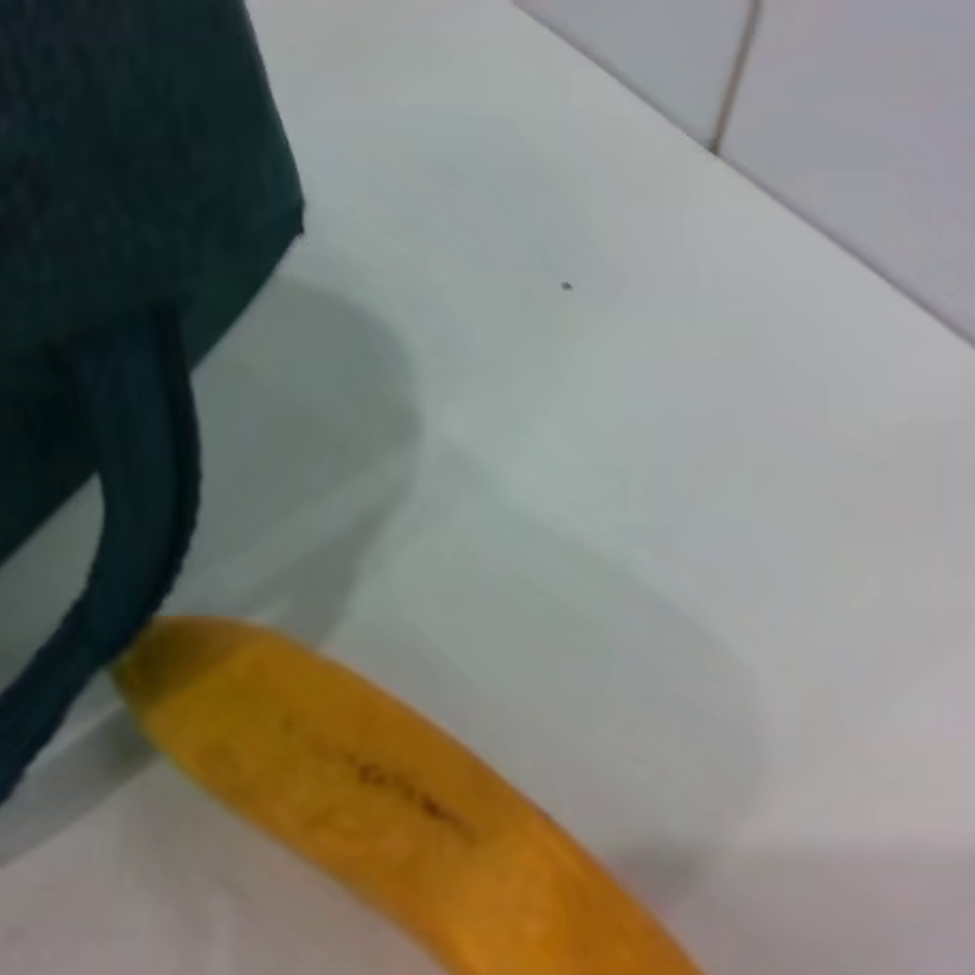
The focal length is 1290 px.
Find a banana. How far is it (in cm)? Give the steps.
Pixel: (313, 753)
Opposite edges: (375, 905), (487, 767)
Apparent size = sqrt((487 - 375)^2 + (905 - 767)^2) = 178 px
Actual size ≈ 3.0 cm
Depth = focal length * actual size / apparent size = 1290 * 3.0 / 178 = 21.7 cm
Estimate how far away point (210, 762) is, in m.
0.233
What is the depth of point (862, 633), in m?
0.284
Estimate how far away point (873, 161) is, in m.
0.318
